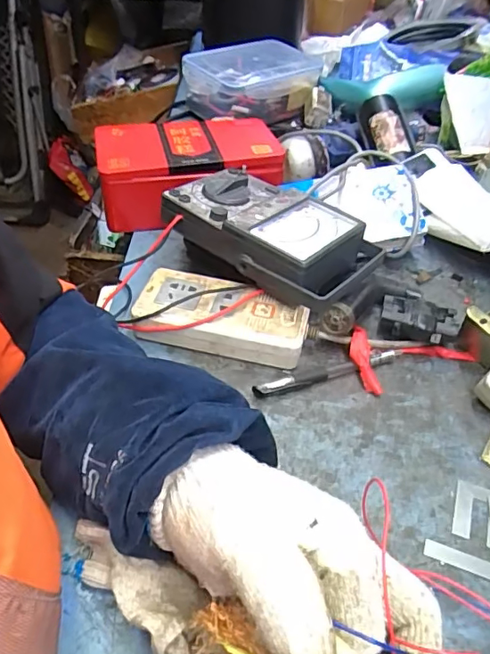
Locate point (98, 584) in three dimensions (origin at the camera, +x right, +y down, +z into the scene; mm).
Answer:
(-84, 147, 298)

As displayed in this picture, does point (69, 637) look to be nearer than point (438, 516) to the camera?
Yes

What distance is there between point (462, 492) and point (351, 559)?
0.179 metres

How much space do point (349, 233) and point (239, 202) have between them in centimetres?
10.8

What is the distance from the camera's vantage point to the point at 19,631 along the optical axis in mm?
219

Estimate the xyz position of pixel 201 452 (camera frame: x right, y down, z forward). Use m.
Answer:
(-0.022, 0.065, 0.270)

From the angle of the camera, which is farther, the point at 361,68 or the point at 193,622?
the point at 361,68

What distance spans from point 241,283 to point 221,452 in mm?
221

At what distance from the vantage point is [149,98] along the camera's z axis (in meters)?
1.299

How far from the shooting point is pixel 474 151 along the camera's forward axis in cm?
72.6

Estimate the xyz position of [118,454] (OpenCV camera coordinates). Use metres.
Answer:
(-0.067, 0.068, 0.277)

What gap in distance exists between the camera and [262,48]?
837 millimetres

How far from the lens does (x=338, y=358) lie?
17.90 inches

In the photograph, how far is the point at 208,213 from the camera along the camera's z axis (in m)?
0.479

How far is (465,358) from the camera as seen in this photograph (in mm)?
465

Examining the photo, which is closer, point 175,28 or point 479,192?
point 479,192

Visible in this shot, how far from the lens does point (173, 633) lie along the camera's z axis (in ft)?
0.833

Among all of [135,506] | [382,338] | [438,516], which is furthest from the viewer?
[382,338]

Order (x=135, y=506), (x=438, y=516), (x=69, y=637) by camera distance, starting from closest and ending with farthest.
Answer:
1. (x=135, y=506)
2. (x=69, y=637)
3. (x=438, y=516)

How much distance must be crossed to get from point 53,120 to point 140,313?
1.819 metres

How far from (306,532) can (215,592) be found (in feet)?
0.176

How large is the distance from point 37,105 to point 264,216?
1714 millimetres

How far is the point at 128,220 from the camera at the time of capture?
1.922 ft
